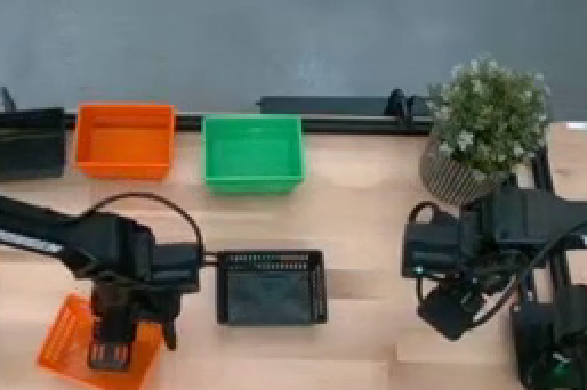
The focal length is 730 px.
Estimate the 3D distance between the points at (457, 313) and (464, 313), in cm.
0.8
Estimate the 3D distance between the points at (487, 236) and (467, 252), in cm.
4.2
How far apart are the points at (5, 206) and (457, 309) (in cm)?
53.9
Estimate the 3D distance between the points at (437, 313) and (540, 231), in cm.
20.9
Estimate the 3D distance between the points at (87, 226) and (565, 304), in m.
0.604
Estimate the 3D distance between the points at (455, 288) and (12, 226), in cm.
54.1
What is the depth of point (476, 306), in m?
0.893
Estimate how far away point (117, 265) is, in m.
0.797
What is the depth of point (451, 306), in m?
0.886
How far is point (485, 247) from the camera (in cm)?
74.2
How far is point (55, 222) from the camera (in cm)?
77.1
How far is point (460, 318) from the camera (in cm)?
88.2
